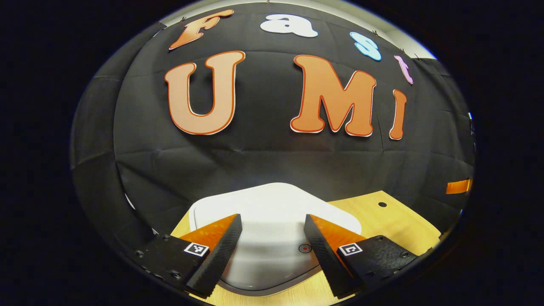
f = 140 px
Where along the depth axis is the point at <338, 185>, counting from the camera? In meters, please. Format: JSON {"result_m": 0.613}
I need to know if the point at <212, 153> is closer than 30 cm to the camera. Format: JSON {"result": false}
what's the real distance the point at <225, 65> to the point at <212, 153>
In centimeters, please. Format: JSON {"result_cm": 36.7}
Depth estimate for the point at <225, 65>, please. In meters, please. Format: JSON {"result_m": 0.328}
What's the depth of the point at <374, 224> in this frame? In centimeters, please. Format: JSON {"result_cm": 43.2}
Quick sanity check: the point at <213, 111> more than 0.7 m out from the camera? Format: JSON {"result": false}
